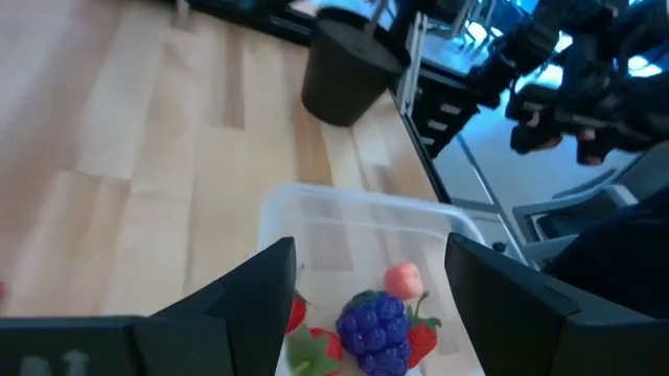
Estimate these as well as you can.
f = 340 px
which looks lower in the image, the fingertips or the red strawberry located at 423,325 The red strawberry located at 423,325.
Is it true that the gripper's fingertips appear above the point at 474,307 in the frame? Yes.
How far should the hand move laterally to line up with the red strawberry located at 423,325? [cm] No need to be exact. 5 cm to the right.
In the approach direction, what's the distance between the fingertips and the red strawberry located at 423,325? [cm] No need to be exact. 10 cm.
